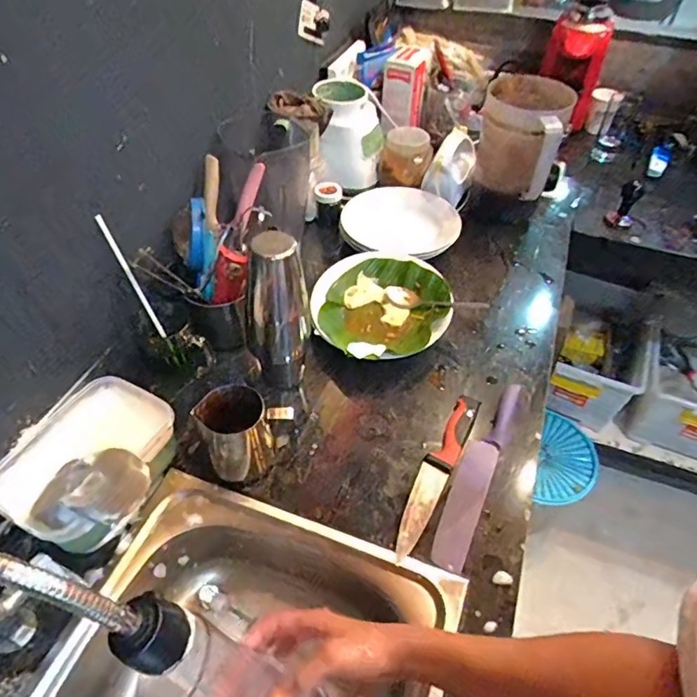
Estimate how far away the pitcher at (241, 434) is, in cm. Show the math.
Endpoints: (256, 390), (215, 473)
Actual size ≈ 12.0 cm
Size in the image = √((256 − 215)² + (473 − 390)²) = 93 px
Focal length ≈ 510 px
Distance from the camera = focal length × actual size ÷ size in the image = 510 × 12.0 ÷ 93 = 65.8 cm
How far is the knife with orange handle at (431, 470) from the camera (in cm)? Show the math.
Endpoints: (467, 406), (396, 556)
Actual size ≈ 22.2 cm
Size in the image = √((467 − 396)² + (556 − 406)²) = 166 px
Distance from the camera = focal length × actual size ÷ size in the image = 510 × 22.2 ÷ 166 = 68.2 cm
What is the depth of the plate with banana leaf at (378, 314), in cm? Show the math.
Endpoints: (310, 311), (453, 311)
Actual size ≈ 23.8 cm
Size in the image = 453 − 310 = 143 px
Distance from the camera = focal length × actual size ÷ size in the image = 510 × 23.8 ÷ 143 = 84.9 cm
